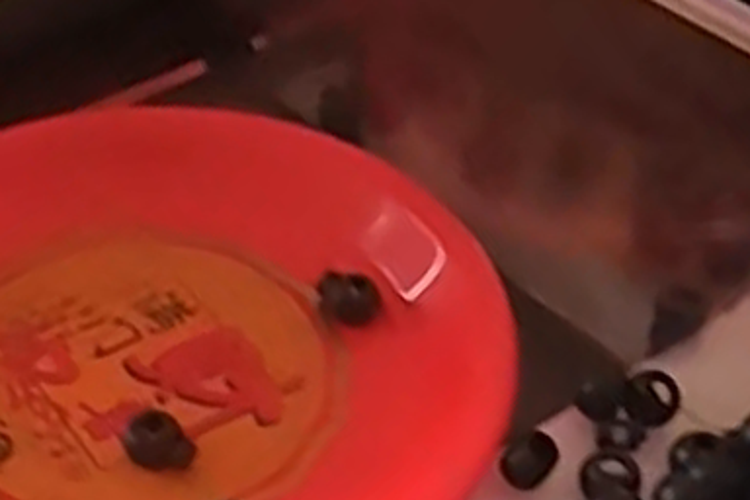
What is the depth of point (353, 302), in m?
0.436
